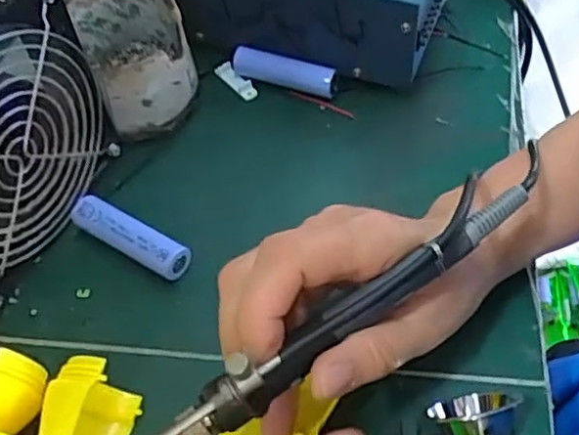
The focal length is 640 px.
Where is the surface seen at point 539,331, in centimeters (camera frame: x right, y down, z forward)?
(12.5, 5.7, 30.7)

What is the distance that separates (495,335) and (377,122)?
15.7cm

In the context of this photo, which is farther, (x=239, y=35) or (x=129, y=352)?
(x=239, y=35)

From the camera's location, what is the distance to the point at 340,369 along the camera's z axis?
0.227 metres

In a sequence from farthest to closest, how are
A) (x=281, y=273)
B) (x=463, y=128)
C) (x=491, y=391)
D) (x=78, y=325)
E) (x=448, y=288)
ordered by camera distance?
1. (x=463, y=128)
2. (x=78, y=325)
3. (x=491, y=391)
4. (x=448, y=288)
5. (x=281, y=273)

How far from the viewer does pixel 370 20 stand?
371 millimetres

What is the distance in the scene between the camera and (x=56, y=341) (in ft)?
1.065

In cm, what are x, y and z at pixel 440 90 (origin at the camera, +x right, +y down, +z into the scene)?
(9.7, -8.1, 40.6)

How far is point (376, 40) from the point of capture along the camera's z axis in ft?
1.253

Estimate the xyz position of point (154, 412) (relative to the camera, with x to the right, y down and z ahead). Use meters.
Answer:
(-0.061, 0.088, 0.298)

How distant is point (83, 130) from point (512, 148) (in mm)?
245

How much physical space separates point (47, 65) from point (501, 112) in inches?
10.21

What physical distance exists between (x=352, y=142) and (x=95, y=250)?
16.1cm

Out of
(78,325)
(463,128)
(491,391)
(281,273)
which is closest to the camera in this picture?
(281,273)

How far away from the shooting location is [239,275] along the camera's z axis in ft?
0.790

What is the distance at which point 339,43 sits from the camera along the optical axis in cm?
39.0

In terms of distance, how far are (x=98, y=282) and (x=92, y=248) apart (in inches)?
0.78

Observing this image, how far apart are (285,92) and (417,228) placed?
0.187m

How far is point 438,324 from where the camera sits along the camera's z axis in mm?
255

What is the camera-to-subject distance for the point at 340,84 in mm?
411

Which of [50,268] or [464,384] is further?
[50,268]

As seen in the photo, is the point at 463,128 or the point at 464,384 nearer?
the point at 464,384

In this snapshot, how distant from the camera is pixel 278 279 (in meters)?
0.219
